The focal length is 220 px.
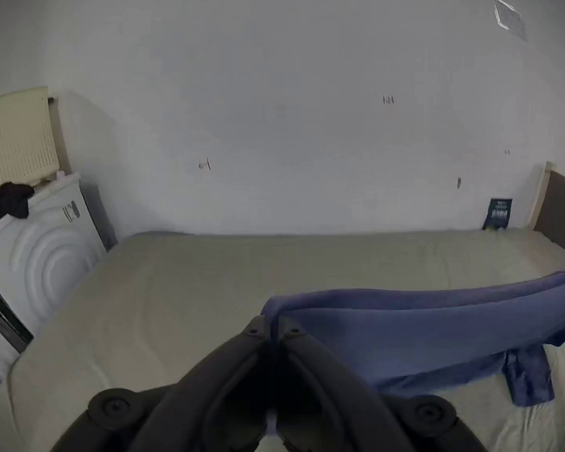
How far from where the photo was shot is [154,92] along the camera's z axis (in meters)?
0.63

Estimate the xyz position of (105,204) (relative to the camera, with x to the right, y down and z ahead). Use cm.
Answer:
(-87.0, -10.8, 88.1)

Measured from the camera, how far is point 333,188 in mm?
755

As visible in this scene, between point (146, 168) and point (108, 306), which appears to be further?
point (146, 168)

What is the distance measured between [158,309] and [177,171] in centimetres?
51.3

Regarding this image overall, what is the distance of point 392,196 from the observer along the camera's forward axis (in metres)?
0.74

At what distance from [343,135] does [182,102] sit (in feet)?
1.83

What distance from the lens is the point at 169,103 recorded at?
654 mm

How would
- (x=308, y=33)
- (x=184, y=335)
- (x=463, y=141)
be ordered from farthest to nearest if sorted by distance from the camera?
(x=463, y=141), (x=308, y=33), (x=184, y=335)

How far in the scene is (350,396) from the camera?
0.172ft

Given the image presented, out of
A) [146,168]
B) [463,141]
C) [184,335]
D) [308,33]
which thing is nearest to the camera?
[184,335]

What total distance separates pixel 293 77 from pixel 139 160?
66.6cm

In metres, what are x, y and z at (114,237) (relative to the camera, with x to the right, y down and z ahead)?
(-0.886, 0.063, 0.973)

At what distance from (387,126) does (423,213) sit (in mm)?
367

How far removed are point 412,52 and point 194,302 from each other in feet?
3.26

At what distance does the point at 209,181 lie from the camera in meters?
0.79

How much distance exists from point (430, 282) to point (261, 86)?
2.491ft

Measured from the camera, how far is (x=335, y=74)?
57.7 centimetres

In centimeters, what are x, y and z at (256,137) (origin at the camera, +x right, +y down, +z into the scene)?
(-8.3, -28.9, 69.7)

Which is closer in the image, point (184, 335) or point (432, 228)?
point (184, 335)

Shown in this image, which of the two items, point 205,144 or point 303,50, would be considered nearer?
point 303,50

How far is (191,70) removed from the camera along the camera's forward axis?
1.953ft

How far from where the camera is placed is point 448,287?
0.49 meters
